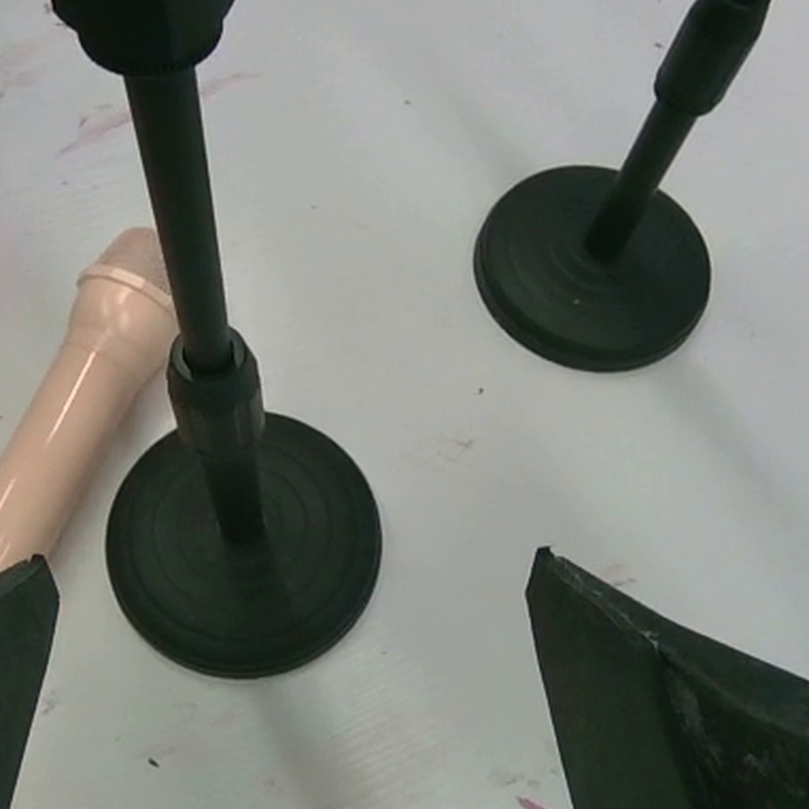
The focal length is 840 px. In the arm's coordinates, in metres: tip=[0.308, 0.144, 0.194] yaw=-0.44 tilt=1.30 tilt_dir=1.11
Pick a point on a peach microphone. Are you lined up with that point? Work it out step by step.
Peach microphone: pixel (122, 325)
Spot straight below the gripper: (283, 719)
Offset right in the image ≈ -0.065 m
Offset up in the image ≈ 0.146 m
Image right, in the arm's axes = (cos(yaw), sin(yaw)) = (cos(-0.44), sin(-0.44)) = (0.905, -0.426)
Image up, in the arm's axes = (-sin(yaw), cos(yaw)) = (0.426, 0.905)
Move = offset right · image right + offset up · image up = -0.065 · (0.905, -0.426) + 0.146 · (0.426, 0.905) = (0.003, 0.160) m
Target = tip + move = (0.308, 0.144) + (0.003, 0.160) = (0.311, 0.304) m
Length of the move = √(0.003² + 0.160²) = 0.160 m
Lined up (within 0.02 m)? 0.160 ≥ 0.02, so no
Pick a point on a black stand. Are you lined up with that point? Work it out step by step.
Black stand: pixel (589, 262)
Spot straight below the gripper: (283, 719)
Offset right in the image ≈ 0.138 m
Offset up in the image ≈ 0.198 m
Image right, in the arm's axes = (cos(yaw), sin(yaw)) = (cos(-0.44), sin(-0.44)) = (0.905, -0.426)
Image up, in the arm's axes = (-sin(yaw), cos(yaw)) = (0.426, 0.905)
Move = offset right · image right + offset up · image up = 0.138 · (0.905, -0.426) + 0.198 · (0.426, 0.905) = (0.209, 0.120) m
Target = tip + move = (0.308, 0.144) + (0.209, 0.120) = (0.517, 0.264) m
Length of the move = √(0.209² + 0.120²) = 0.241 m
Lined up (within 0.02 m)? 0.241 ≥ 0.02, so no
